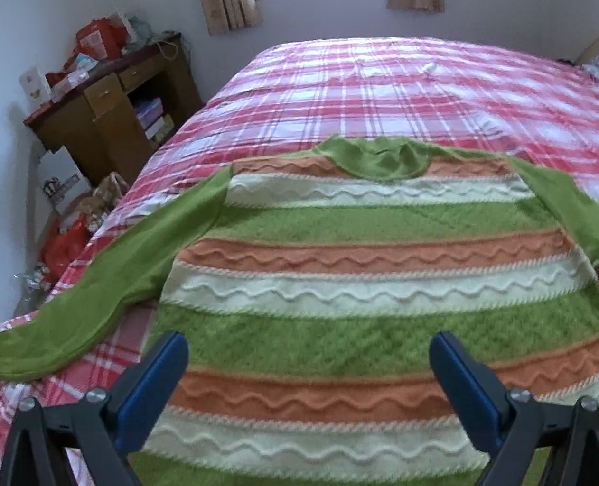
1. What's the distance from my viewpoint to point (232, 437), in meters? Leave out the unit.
0.151
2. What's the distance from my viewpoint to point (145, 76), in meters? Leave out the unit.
1.372
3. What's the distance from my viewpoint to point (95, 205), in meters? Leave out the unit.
1.179
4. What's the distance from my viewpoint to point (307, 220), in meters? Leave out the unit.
0.271
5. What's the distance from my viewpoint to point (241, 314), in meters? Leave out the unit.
0.208
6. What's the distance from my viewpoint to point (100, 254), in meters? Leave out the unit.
0.283
